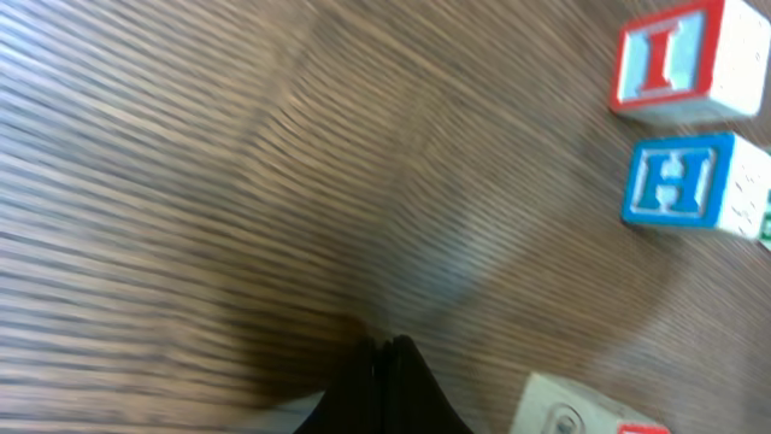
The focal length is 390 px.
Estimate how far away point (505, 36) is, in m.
0.109
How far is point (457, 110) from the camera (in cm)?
10.4
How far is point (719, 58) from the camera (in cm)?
10.8
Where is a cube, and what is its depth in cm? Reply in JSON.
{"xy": [700, 176], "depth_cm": 12.3}
